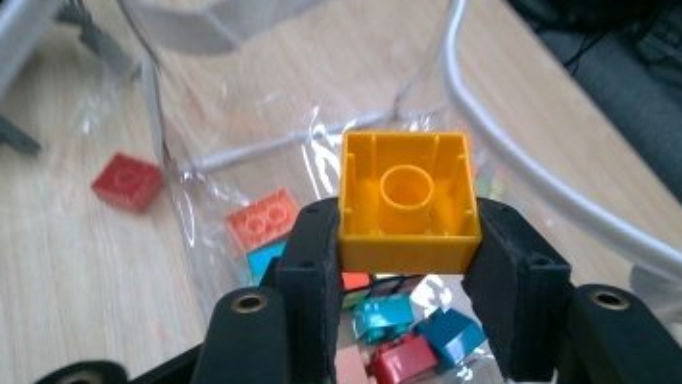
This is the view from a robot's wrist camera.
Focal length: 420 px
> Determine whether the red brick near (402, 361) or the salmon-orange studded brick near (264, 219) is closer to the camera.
red brick
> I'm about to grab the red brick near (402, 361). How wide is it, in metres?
0.024
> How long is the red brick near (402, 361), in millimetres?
38
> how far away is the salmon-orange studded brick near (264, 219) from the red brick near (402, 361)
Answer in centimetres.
12.9
